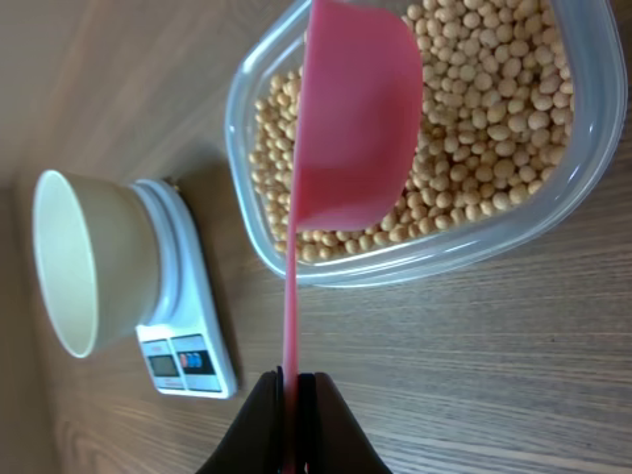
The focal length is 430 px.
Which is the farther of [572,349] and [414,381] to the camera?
[414,381]

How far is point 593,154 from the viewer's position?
0.11 meters

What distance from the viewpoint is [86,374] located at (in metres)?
0.72

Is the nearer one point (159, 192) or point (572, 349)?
point (572, 349)

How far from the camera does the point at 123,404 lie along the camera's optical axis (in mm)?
605

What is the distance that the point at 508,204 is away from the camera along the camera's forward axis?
0.16m

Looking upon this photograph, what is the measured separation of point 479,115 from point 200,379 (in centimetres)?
33.4

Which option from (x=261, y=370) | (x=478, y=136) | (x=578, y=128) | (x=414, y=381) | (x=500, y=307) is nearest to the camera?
(x=578, y=128)

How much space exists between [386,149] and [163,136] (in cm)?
35.8

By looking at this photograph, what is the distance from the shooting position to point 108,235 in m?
0.32

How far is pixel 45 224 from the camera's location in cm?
41.2

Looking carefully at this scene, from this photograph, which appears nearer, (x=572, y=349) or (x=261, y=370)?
(x=572, y=349)

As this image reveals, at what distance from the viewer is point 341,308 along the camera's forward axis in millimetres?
277

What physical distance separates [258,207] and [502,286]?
0.402 feet

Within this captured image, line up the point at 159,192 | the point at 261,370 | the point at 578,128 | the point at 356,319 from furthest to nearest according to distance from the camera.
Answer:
the point at 159,192
the point at 261,370
the point at 356,319
the point at 578,128

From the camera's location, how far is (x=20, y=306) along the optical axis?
0.98 metres

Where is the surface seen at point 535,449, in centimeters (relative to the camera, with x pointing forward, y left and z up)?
(20.2, -10.2, -9.9)

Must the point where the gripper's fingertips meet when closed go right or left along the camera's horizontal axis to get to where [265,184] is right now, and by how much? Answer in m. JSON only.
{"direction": "left", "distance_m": 0.021}

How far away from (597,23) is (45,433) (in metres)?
1.23

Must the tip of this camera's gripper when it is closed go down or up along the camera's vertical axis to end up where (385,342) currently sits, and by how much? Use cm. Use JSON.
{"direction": "down", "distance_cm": 2.9}

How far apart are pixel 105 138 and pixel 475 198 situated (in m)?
0.50

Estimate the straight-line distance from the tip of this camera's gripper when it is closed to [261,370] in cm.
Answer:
26.8

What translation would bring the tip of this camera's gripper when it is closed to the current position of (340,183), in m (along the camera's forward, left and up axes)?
(0.019, -0.011, 0.049)

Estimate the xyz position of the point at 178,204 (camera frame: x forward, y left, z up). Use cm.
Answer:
(38.0, 12.4, 2.9)

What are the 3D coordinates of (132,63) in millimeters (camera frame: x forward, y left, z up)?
(451, 199, 188)

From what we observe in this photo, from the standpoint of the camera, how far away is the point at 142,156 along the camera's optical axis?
1.507 ft

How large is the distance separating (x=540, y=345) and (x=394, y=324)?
7.8 cm
